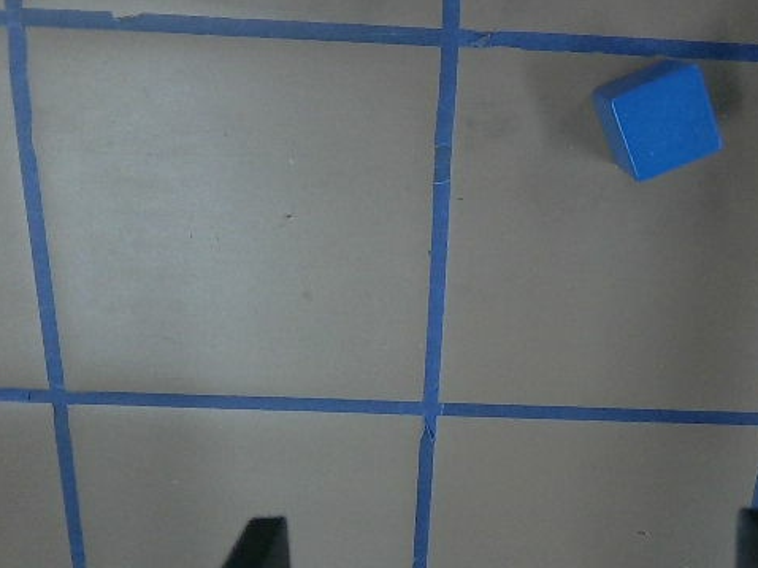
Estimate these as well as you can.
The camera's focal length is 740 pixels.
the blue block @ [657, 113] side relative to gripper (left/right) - right
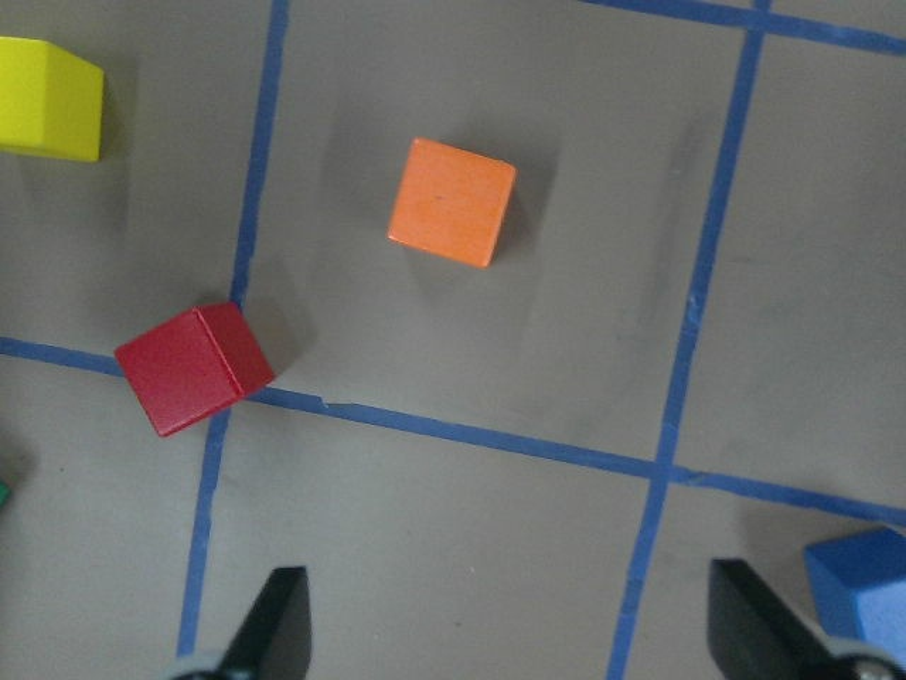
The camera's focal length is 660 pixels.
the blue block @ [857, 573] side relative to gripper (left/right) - right
